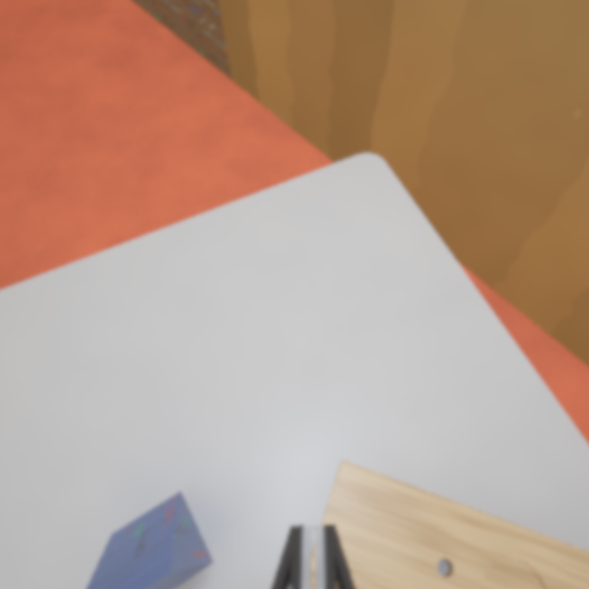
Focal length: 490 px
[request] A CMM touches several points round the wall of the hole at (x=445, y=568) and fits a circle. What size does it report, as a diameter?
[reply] 0.9 cm
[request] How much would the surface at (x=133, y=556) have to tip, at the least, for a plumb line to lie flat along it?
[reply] 25 degrees
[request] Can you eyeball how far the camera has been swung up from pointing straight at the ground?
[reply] 26 degrees
